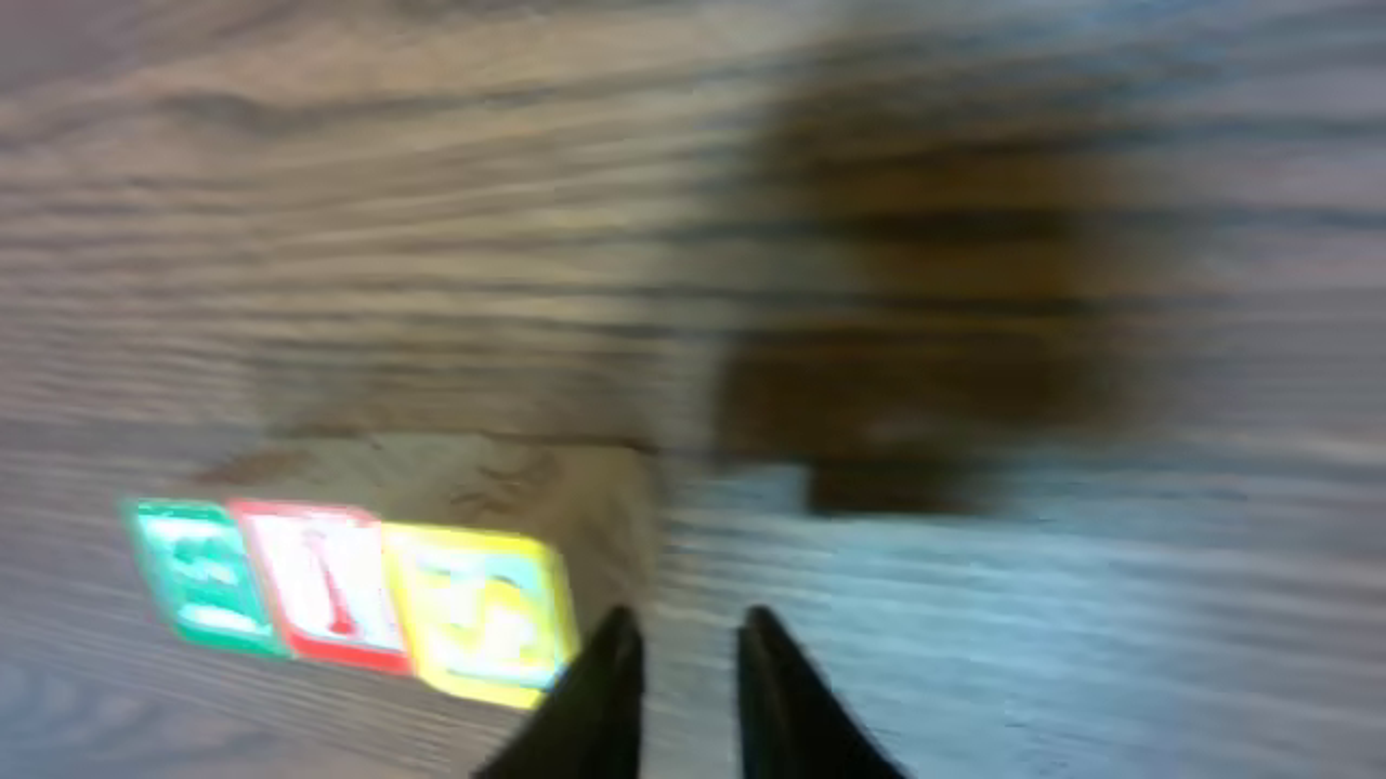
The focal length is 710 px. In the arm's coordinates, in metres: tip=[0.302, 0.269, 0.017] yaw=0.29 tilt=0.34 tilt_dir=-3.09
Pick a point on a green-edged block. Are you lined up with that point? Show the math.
Green-edged block: pixel (189, 542)
Where the gripper would land: (735, 546)
Gap right in the picture: about -0.085 m
Gap up in the picture: about 0.001 m
Picture right, in the arm's axes = (cos(yaw), sin(yaw)) = (cos(0.29), sin(0.29)) = (0.958, 0.286)
Picture up, in the arm's axes = (-sin(yaw), cos(yaw)) = (-0.286, 0.958)
Move = gap right * picture right + gap up * picture up = -0.085 * (0.958, 0.286) + 0.001 * (-0.286, 0.958) = (-0.082, -0.023) m
Goal = tip + move = (0.302, 0.269) + (-0.082, -0.023) = (0.220, 0.246) m
Distance to move = sqrt((-0.082)^2 + (-0.023)^2) = 0.085 m
Lined up (within 0.02 m)? 0.085 >= 0.02, so no
